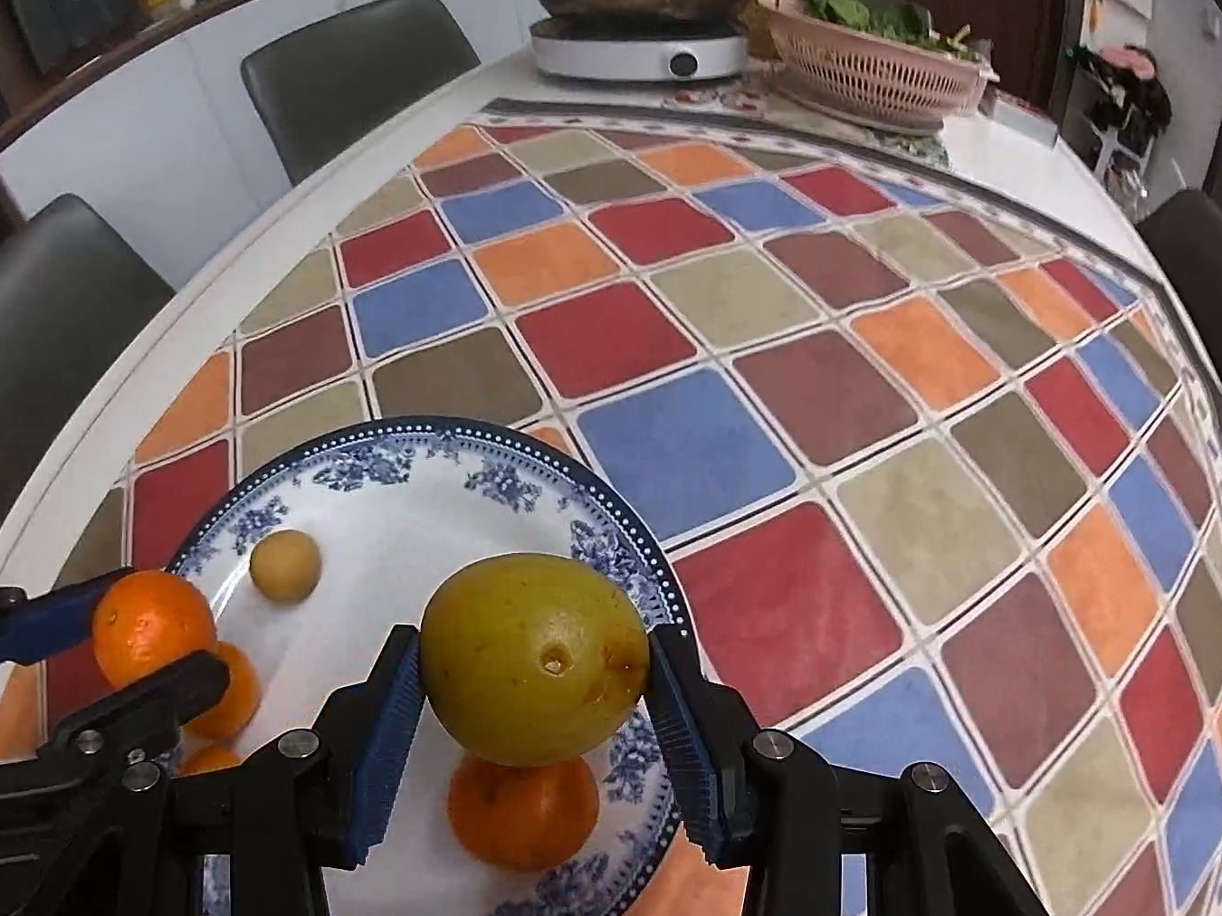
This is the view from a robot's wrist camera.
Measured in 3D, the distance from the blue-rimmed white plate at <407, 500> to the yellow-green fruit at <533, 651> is 127 millimetres.
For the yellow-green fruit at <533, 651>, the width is 47 millimetres.
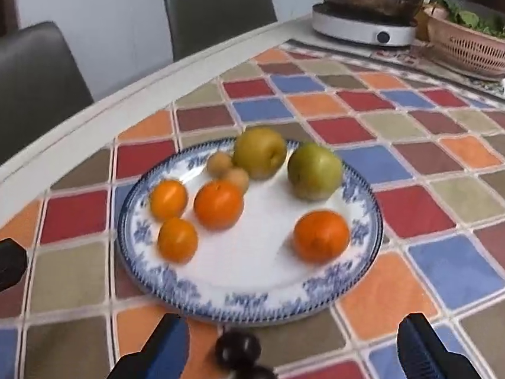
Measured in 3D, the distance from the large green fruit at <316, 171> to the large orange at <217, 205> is 86 millimetres.
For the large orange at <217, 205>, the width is 40 millimetres.
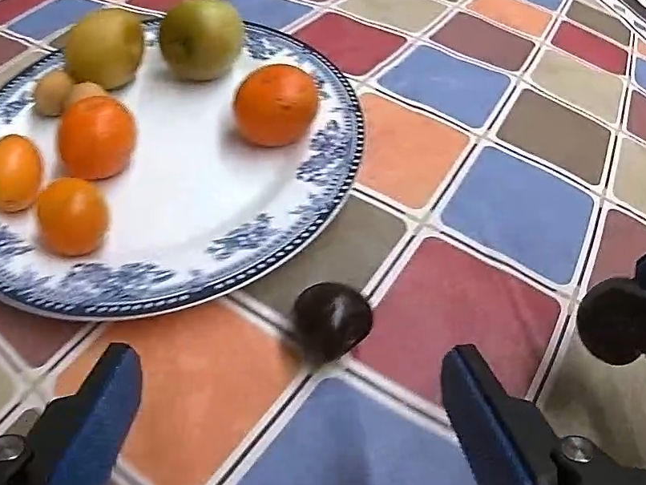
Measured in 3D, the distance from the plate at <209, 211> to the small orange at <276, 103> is 57 millimetres.
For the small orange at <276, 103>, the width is 39 millimetres.
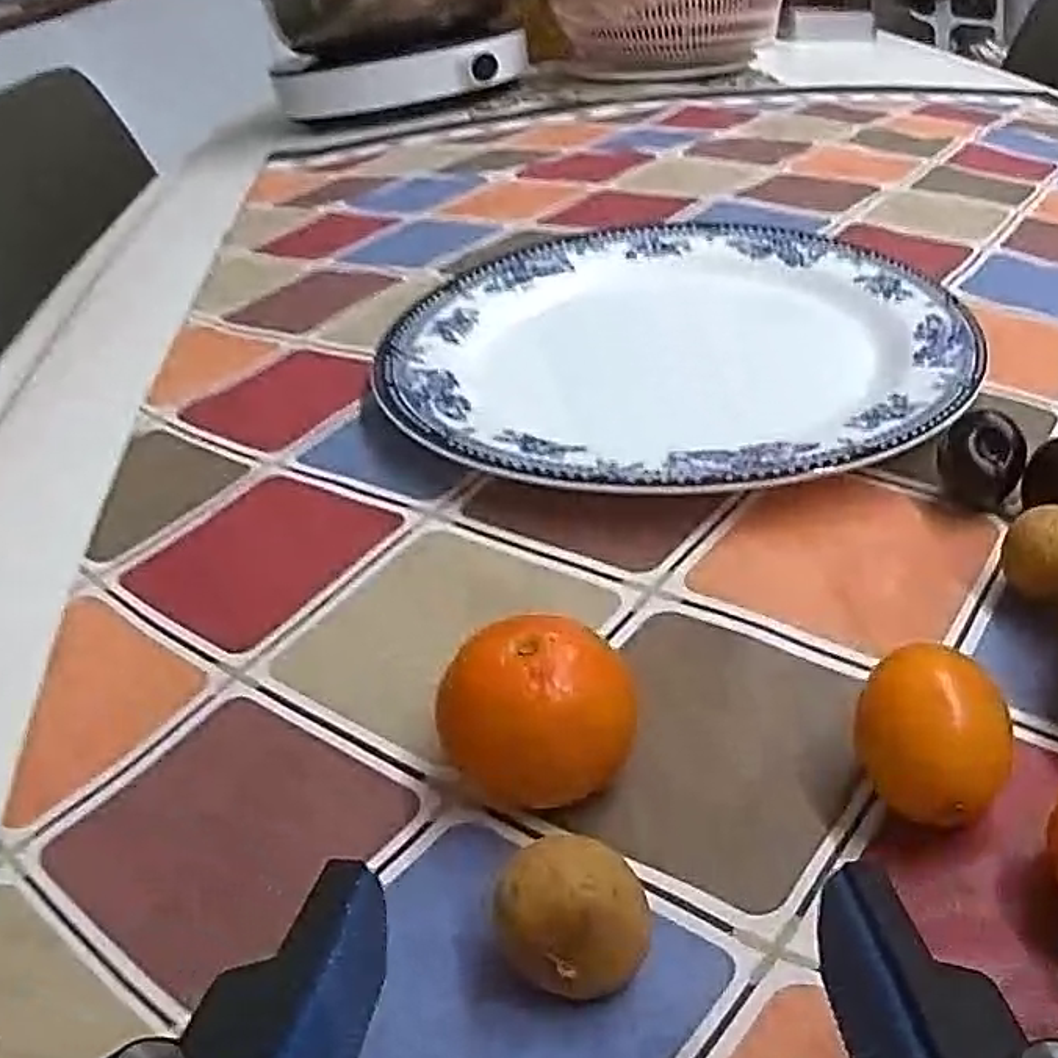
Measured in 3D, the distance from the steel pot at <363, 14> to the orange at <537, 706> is 801 millimetres.
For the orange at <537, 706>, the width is 40 millimetres.
